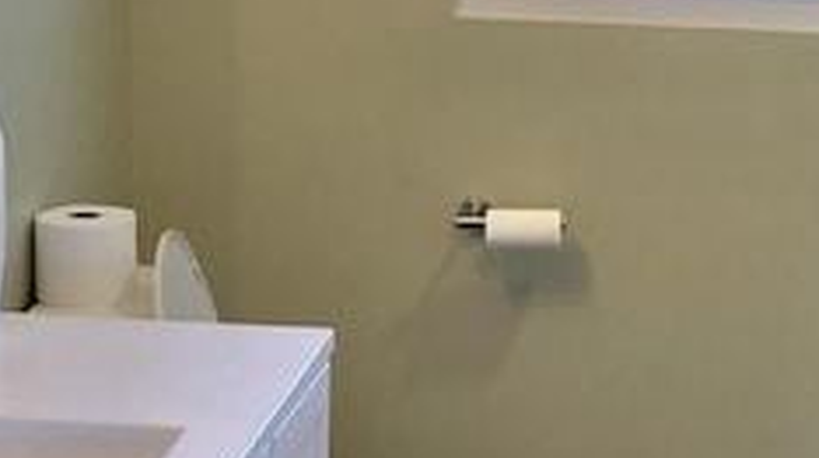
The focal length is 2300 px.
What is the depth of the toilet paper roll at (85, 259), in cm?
302.1
